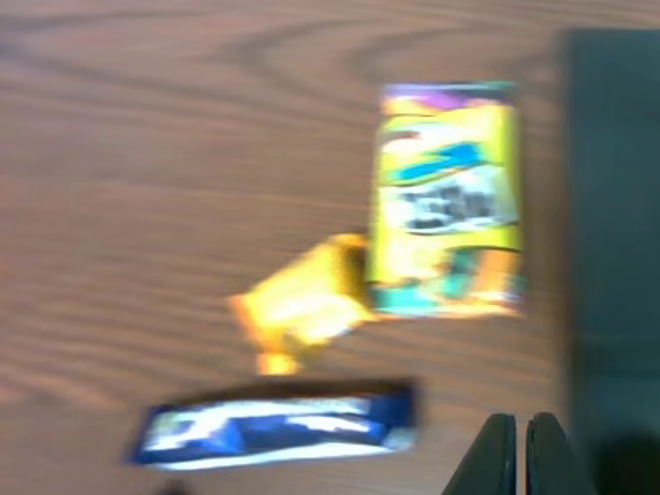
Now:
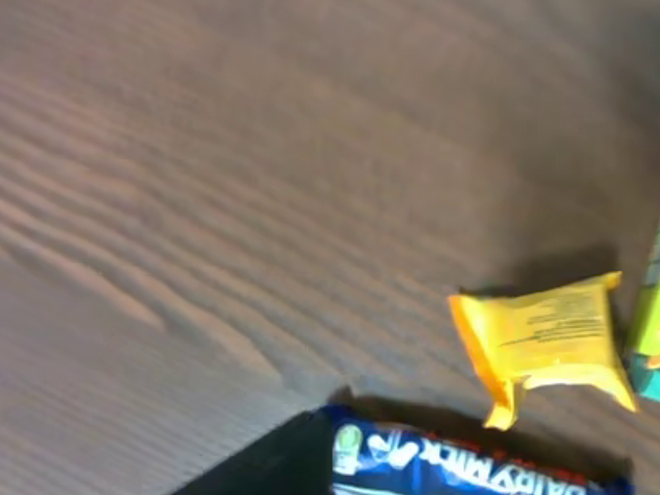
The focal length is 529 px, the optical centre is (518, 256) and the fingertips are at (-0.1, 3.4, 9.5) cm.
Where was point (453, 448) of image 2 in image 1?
[252, 401]
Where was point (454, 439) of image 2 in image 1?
[255, 396]
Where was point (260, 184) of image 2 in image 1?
[85, 270]
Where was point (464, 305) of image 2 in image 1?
[244, 300]
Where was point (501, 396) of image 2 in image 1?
[276, 348]
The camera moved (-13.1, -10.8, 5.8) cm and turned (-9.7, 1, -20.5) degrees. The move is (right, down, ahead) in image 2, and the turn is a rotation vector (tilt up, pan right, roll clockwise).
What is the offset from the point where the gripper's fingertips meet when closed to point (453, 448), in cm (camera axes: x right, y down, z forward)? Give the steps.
Match in image 1: (252, 401)
Lens distortion: small
Without the rotation = (252, 401) rotated by (9.7, -1, 20.5) degrees = (227, 209)
Disparity in y = 209 - 448 = -239 px
Pixels from centre = 209 - 256 = -47 px
Depth = (focal length · move down - pixels from centre · move ahead) / disparity = (529 · (-10.8) - (-47) · 5.8) / (-239) = (-5713.2 - (-272.6)) / (-239) = -5440.6 / (-239) = 22.8 cm
Right of the camera = (x - centre x) · depth / focal length = (453 - 518) · 22.8 / 529 = -2.8 cm
Down from the camera = (y - centre y) · depth / focal length = (448 - 256) · 22.8 / 529 = 8.3 cm
From the fingertips = (right, down, depth) - fingertips = (-2.8, 8.3, 22.8) - (-0.1, 3.4, 9.5) = (-2.7, 4.9, 13.3) cm
Between the fingers? no
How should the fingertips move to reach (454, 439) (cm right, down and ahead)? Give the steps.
Match in image 1: (255, 396)
Lens distortion: small
Without the rotation = (255, 396) rotated by (9.7, -1, 20.5) degrees = (231, 205)
Disparity in y = 205 - 439 = -234 px
Pixels from centre = 205 - 256 = -51 px
Depth = (focal length · move down - pixels from centre · move ahead) / disparity = (529 · (-10.8) - (-51) · 5.8) / (-234) = (-5713.2 - (-295.8)) / (-234) = -5417.4 / (-234) = 23.2 cm
Right of the camera = (x - centre x) · depth / focal length = (454 - 518) · 23.2 / 529 = -2.8 cm
Down from the camera = (y - centre y) · depth / focal length = (439 - 256) · 23.2 / 529 = 8.0 cm
From the fingertips = (right, down, depth) - fingertips = (-2.8, 8.0, 23.2) - (-0.1, 3.4, 9.5) = (-2.7, 4.6, 13.7) cm
Between the fingers? no
